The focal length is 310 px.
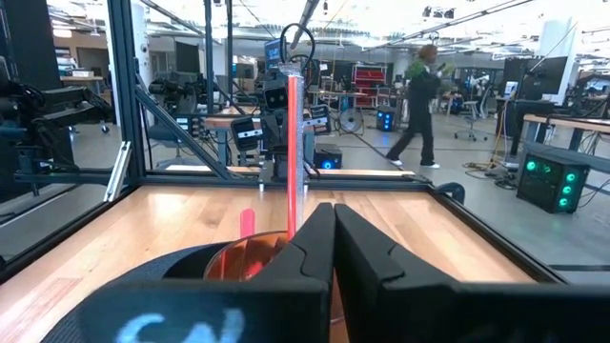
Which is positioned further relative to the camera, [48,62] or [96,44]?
[96,44]

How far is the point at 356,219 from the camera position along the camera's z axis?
89 millimetres

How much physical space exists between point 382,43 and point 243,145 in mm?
4309

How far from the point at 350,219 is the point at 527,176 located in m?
3.649

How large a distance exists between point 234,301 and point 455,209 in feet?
2.297

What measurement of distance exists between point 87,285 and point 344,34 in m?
4.430

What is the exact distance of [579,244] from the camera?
220.0cm

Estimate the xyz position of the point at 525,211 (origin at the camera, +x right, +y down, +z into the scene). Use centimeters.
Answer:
(201.5, 38.4, 275.1)

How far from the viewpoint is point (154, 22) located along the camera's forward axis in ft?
11.916

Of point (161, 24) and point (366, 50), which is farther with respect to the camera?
point (366, 50)

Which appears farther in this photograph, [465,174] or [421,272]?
[465,174]

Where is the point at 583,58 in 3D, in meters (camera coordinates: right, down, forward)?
(3.264, -1.279, 3.531)

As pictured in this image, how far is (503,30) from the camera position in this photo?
4327mm

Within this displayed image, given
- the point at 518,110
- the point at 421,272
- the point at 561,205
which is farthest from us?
the point at 518,110

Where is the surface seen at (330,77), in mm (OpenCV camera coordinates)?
(387, -1304, 4396)

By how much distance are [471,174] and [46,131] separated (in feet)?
12.990

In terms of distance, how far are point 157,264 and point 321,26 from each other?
4.320 meters

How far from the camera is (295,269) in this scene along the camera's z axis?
0.202ft

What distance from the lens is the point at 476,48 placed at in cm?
447.0

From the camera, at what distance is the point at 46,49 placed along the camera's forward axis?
8.174ft

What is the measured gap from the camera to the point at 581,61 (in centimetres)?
354.2

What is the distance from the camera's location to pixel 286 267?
2.46 inches

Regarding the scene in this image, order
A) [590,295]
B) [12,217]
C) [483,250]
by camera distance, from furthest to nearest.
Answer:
[12,217] → [483,250] → [590,295]
